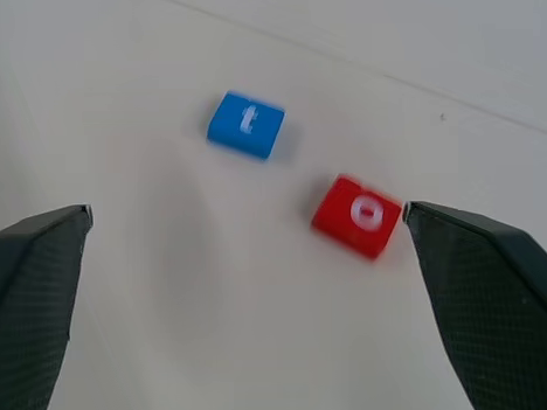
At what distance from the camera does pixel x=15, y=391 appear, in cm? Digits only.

6.3

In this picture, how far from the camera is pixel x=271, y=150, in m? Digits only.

0.253

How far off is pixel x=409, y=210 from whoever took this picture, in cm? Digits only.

10.8

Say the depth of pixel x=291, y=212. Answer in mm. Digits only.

232

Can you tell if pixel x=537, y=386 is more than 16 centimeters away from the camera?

No.

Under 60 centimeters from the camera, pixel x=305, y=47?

Yes.

